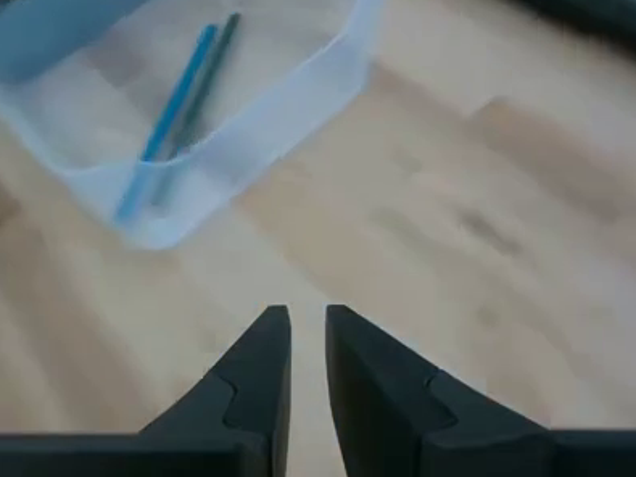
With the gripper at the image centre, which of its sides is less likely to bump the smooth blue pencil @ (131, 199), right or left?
right
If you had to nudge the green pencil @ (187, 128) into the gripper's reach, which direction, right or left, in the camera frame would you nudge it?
right
